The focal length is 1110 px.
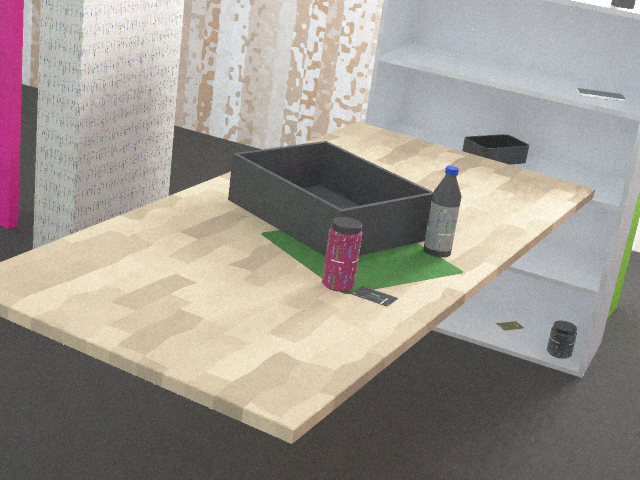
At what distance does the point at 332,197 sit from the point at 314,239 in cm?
35.0

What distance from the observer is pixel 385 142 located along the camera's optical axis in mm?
3341

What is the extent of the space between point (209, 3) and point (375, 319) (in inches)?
133.22

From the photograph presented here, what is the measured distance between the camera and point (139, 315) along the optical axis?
82.97 inches

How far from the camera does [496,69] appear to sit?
3.631m

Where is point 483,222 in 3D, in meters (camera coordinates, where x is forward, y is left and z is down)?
(2.813, -0.413, -0.044)

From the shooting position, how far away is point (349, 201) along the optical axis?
9.249 feet

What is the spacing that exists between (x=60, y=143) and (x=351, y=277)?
65.11 inches

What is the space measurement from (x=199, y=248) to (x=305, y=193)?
10.61 inches

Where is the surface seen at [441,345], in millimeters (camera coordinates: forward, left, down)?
(3718, -406, 353)

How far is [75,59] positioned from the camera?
3.502m

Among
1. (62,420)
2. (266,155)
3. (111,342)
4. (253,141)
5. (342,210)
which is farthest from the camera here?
(253,141)

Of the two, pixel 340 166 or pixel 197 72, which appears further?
pixel 197 72

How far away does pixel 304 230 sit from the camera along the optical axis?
99.27 inches

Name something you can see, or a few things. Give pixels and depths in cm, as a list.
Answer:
- bottle [443, 215]: 252.2 cm
- jar [342, 254]: 228.0 cm

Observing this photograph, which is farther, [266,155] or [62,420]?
[62,420]

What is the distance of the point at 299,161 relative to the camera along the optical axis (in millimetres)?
2824

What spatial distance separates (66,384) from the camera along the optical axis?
3189 millimetres
